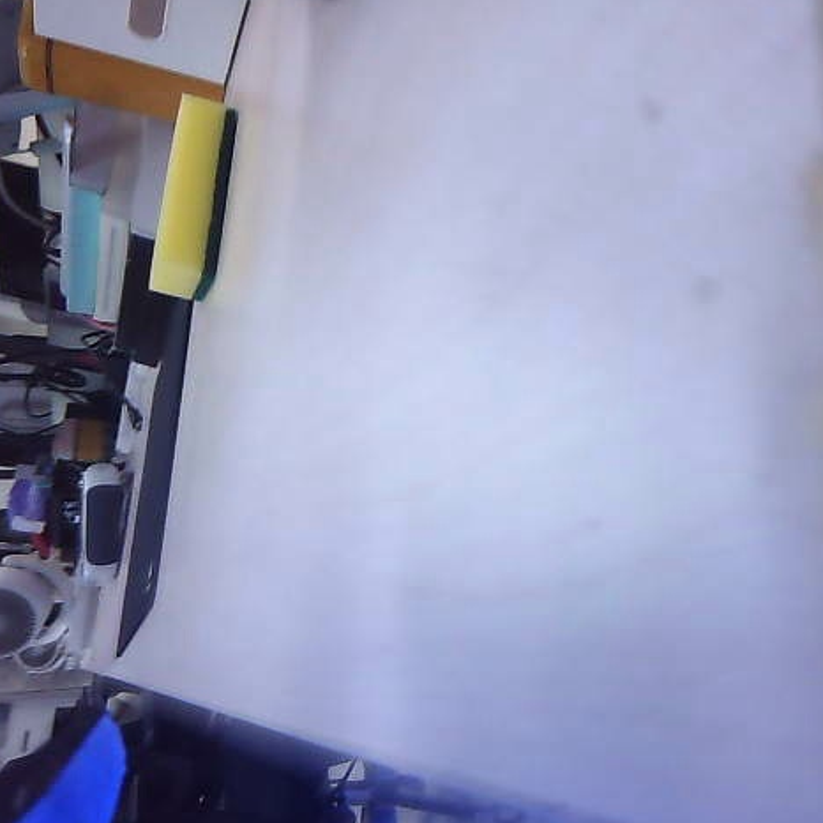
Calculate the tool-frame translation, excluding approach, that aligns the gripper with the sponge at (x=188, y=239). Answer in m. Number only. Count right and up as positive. (-0.176, -0.078)
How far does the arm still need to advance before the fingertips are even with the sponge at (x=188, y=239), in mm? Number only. 368
